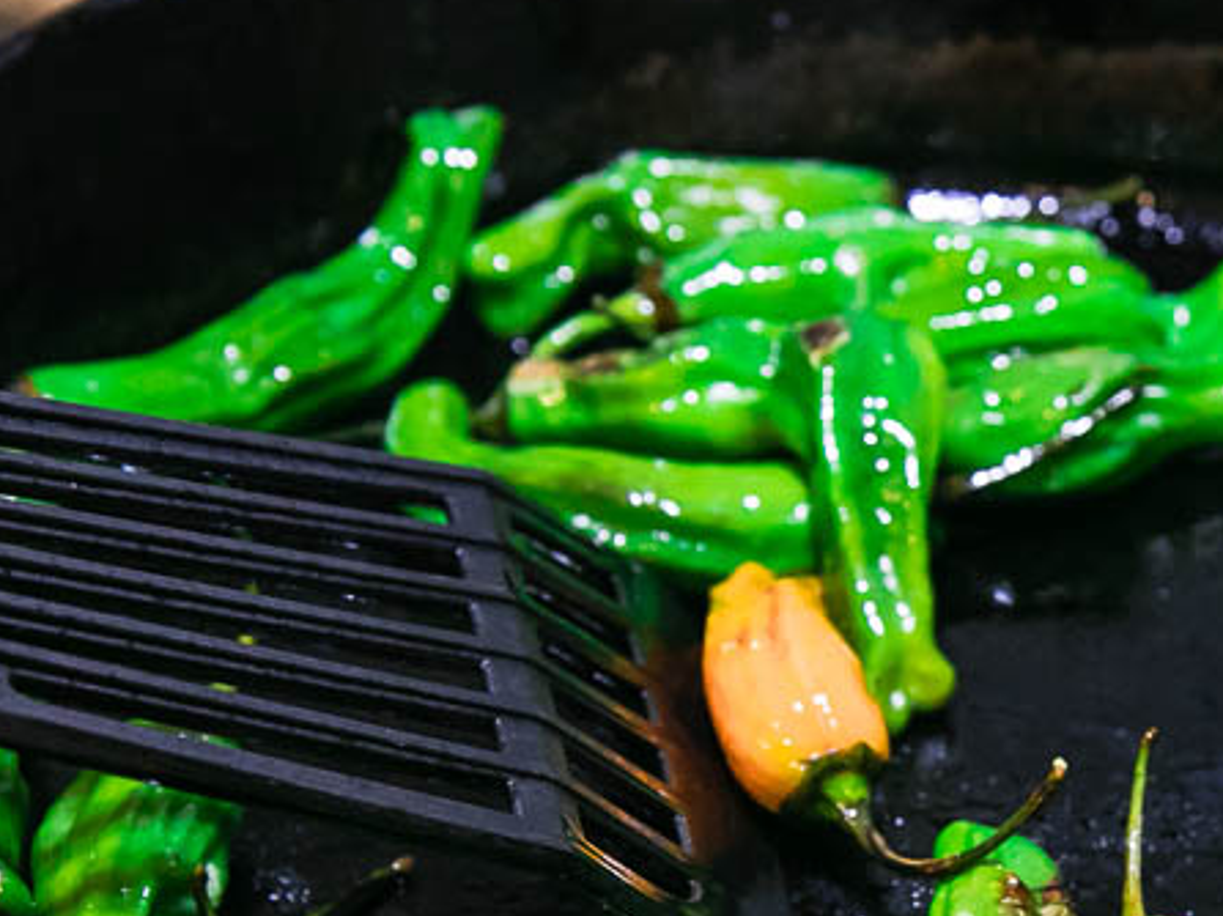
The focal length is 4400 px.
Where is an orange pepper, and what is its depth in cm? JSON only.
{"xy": [807, 711], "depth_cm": 53.5}
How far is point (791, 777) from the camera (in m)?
0.532
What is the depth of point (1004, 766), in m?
0.551
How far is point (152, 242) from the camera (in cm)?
60.9
